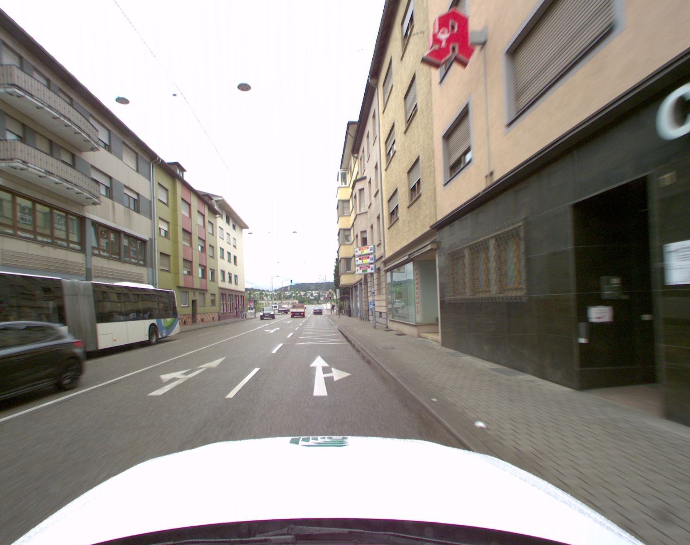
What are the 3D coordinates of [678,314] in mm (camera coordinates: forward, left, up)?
(4187, -3591, -464)

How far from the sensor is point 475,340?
917cm

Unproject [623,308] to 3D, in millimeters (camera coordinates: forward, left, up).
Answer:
(5830, -4220, -572)

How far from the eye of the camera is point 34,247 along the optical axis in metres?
15.3

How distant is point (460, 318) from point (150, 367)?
8.69 metres

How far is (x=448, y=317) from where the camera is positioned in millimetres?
11136

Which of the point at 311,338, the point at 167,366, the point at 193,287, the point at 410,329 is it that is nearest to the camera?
the point at 167,366

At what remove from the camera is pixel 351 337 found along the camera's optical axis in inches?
664

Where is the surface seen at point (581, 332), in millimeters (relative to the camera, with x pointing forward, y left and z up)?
(5704, -3549, -922)

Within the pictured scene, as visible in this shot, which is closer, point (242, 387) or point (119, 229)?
point (242, 387)

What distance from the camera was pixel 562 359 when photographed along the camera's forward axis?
601cm

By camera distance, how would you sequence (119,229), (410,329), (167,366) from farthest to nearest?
(119,229), (410,329), (167,366)

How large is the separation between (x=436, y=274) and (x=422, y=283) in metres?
2.84

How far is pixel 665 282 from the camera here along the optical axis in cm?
433

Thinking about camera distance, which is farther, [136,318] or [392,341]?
[136,318]

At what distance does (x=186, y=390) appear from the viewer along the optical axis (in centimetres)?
663

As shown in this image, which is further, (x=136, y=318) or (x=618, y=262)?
(x=136, y=318)

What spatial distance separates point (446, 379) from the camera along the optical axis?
7.10 m

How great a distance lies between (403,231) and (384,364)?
8.52 metres

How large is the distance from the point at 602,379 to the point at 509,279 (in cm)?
284

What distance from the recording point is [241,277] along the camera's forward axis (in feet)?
196

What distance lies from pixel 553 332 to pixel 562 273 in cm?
99

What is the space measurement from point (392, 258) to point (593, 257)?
13.0 metres
